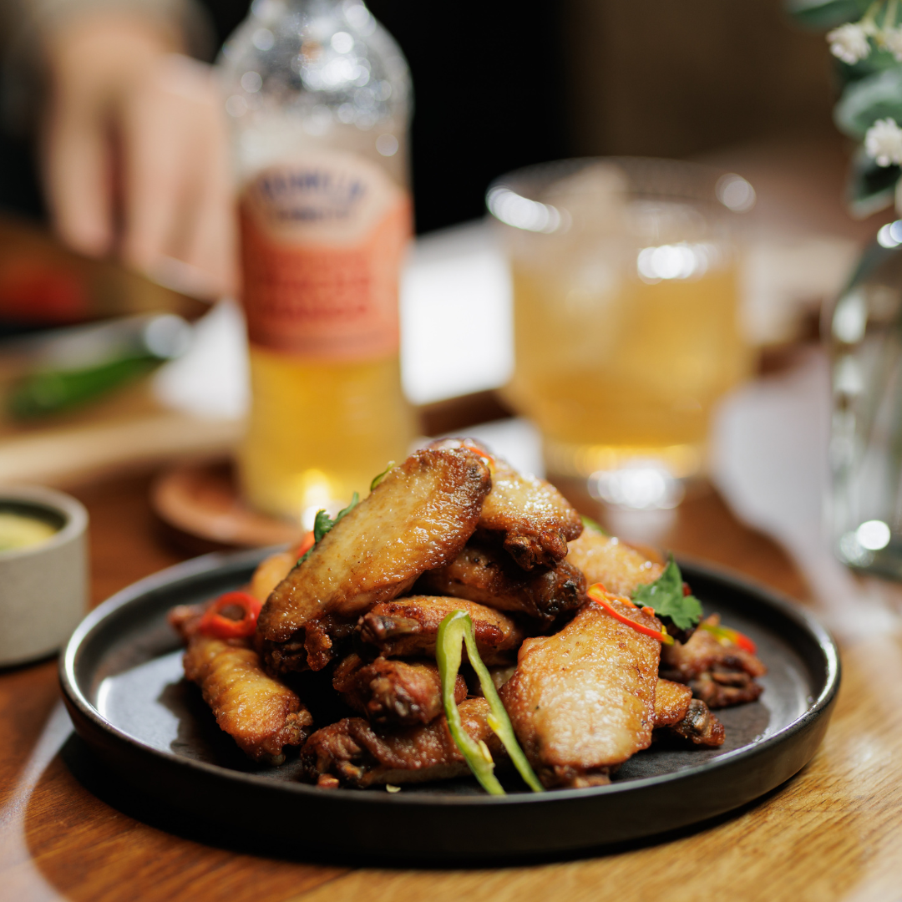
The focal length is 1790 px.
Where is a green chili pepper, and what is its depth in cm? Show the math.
Pixel: (497, 715)
Edges: (444, 618), (504, 793)
Span in the image = sqrt((504 - 444)**2 + (793 - 618)**2) = 185 px
Real span ~ 4.6 cm
Distance = focal length * real span / span in the image = 1790 * 4.6 / 185 = 44.5 cm
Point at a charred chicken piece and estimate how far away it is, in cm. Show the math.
Pixel: (376, 552)
Edges: (266, 651), (479, 458)
Span in the image = sqrt((479 - 266)**2 + (651 - 458)**2) = 287 px
Real span ~ 7.6 cm
Distance = focal length * real span / span in the image = 1790 * 7.6 / 287 = 47.4 cm
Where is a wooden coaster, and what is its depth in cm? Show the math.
Pixel: (214, 509)
Edges: (156, 482), (296, 541)
Span in the image = sqrt((296 - 156)**2 + (541 - 482)**2) = 152 px
Real span ~ 6.0 cm
Distance = focal length * real span / span in the image = 1790 * 6.0 / 152 = 70.7 cm
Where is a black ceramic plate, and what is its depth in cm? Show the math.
Pixel: (428, 816)
Edges: (77, 730), (813, 752)
Span in the image = sqrt((813 - 77)**2 + (752 - 730)**2) = 736 px
Real span ~ 18.6 cm
Distance = focal length * real span / span in the image = 1790 * 18.6 / 736 = 45.2 cm
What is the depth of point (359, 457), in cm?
69.9
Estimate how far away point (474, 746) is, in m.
0.44
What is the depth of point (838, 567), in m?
0.64
